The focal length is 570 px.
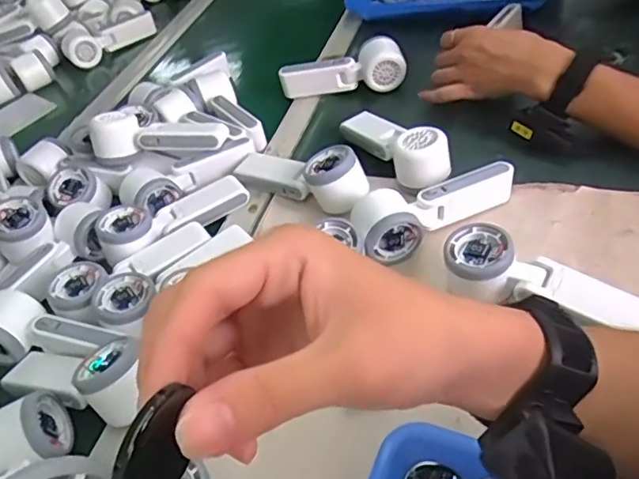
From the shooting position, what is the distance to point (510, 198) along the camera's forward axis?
0.589m

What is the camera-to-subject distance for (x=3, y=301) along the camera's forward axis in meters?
0.552

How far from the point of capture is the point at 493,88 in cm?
65.0

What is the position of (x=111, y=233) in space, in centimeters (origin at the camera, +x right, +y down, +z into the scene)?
(-21.4, -0.6, 59.0)

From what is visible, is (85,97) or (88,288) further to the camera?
(85,97)

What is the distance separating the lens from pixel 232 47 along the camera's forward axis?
199.5cm

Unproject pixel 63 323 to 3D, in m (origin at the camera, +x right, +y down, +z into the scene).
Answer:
(-0.236, 0.078, 0.528)

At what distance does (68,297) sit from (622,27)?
0.889 m

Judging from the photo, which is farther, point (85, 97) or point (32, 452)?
point (85, 97)

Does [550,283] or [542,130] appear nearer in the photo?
[550,283]

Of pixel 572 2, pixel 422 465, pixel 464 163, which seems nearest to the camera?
pixel 422 465

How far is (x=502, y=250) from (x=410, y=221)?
0.089m

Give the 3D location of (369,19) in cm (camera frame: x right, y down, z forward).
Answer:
(7.9, -34.9, 90.6)

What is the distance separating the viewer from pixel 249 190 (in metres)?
0.664

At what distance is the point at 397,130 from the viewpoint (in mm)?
647

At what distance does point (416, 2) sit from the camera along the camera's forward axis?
88.9cm

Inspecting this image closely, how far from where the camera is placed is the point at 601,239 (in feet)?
1.760

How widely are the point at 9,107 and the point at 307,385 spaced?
0.954 metres

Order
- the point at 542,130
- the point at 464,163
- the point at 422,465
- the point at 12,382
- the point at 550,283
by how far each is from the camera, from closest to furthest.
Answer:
the point at 422,465 < the point at 550,283 < the point at 12,382 < the point at 542,130 < the point at 464,163

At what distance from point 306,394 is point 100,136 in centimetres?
59.3

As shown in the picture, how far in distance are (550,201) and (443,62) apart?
221 mm

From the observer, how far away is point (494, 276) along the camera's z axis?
0.479 metres

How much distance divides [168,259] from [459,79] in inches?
15.41
